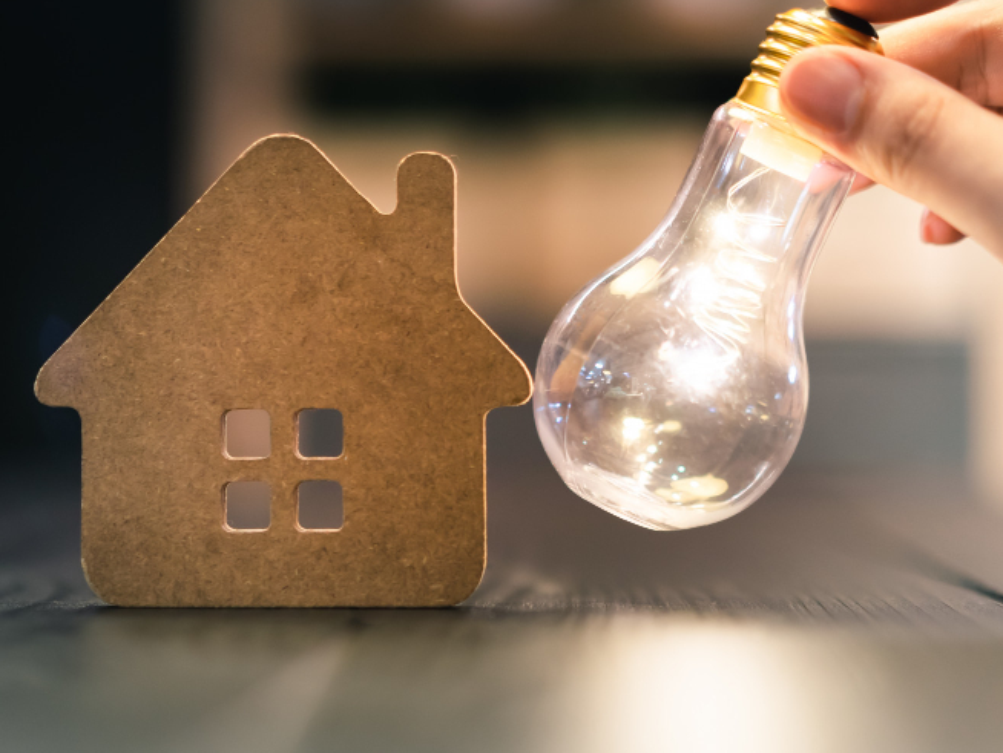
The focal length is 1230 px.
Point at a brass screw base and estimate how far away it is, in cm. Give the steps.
Pixel: (789, 45)
Endpoints: (735, 95), (839, 22)
Size in pixels = sqrt((839 - 735)^2 + (95 - 22)^2) = 127 px
Real size ≈ 2.5 cm
Depth = focal length * real size / size in pixels = 1230 * 2.5 / 127 = 24.2 cm
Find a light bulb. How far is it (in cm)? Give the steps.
Pixel: (703, 316)
Endpoints: (620, 514), (831, 13)
Size in pixels = sqrt((831 - 620)^2 + (514 - 13)^2) = 544 px
Real size ≈ 10.7 cm
Depth = focal length * real size / size in pixels = 1230 * 10.7 / 544 = 24.2 cm
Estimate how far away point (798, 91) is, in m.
0.23
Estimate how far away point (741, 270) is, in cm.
24.9
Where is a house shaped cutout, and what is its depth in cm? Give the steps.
Pixel: (281, 356)
Endpoints: (175, 605), (424, 154)
Size in pixels = sqrt((424 - 175)^2 + (605 - 154)^2) = 515 px
Real size ≈ 10.6 cm
Depth = focal length * real size / size in pixels = 1230 * 10.6 / 515 = 25.3 cm
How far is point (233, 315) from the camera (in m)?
0.25
